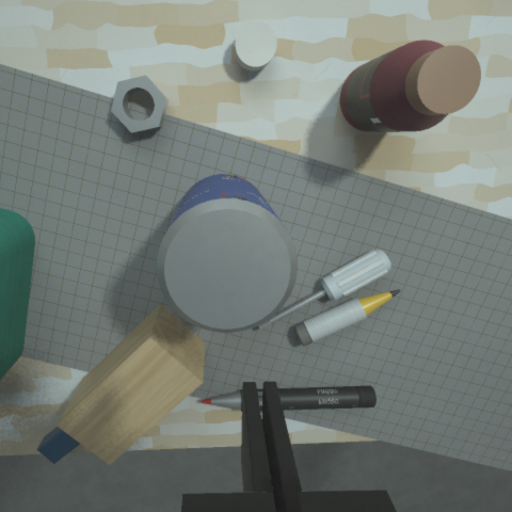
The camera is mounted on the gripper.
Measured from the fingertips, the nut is 23.2 centimeters away.
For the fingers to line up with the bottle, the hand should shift 8.5 centimeters to the right.
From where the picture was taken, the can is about 18.6 centimeters away.
